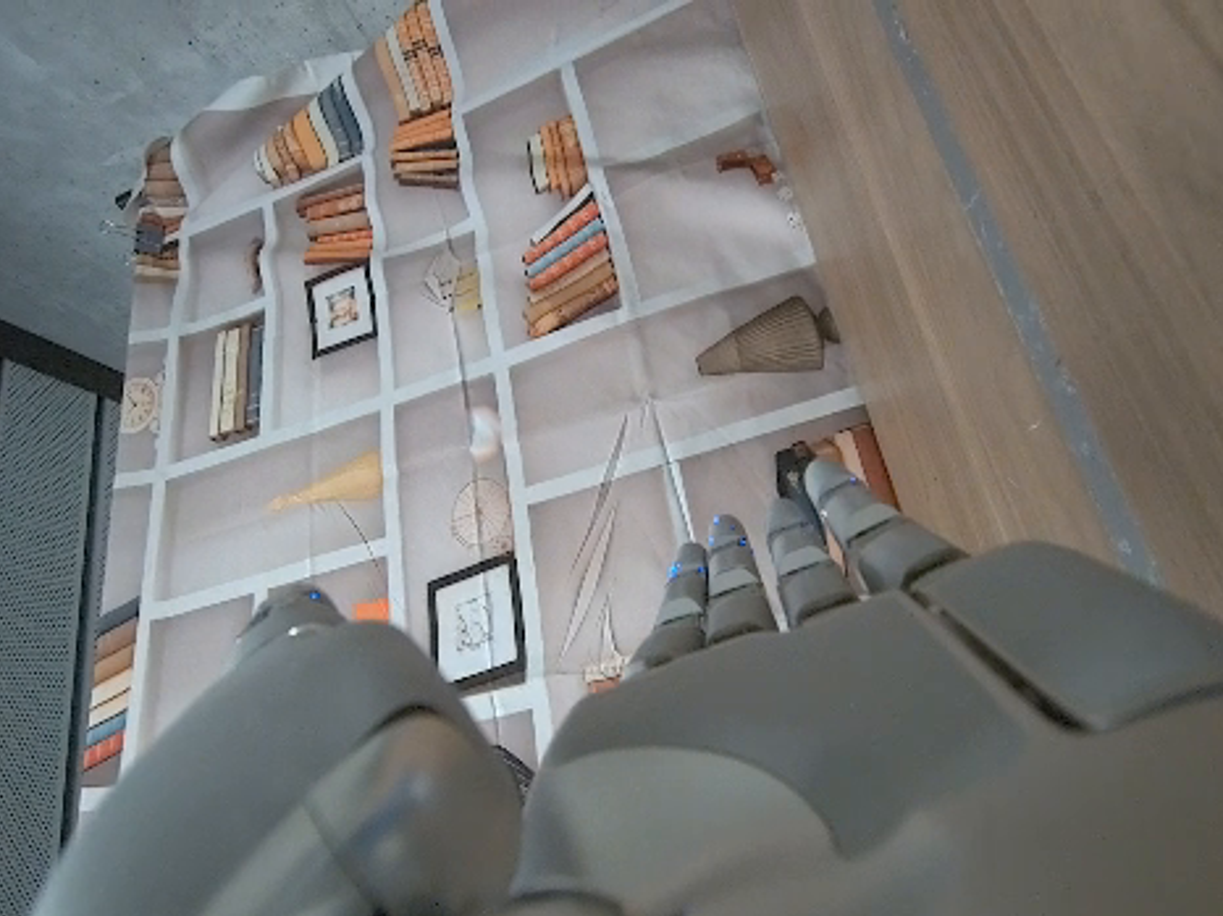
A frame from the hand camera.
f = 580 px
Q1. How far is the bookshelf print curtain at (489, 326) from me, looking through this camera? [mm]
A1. 656 mm

